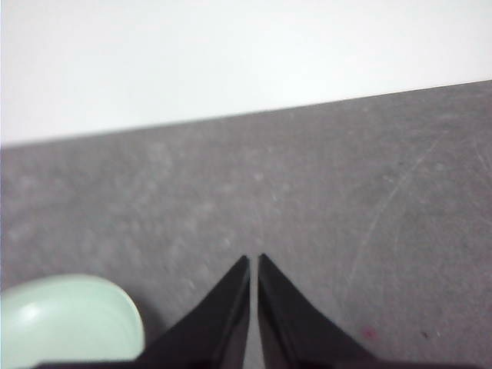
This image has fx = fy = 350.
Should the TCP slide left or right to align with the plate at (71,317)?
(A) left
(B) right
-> A
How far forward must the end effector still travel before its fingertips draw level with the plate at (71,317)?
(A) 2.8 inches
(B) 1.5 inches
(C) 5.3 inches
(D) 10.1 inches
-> C
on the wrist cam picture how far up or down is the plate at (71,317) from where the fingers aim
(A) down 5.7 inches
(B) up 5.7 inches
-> A
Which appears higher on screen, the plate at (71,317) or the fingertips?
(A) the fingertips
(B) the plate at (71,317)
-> A
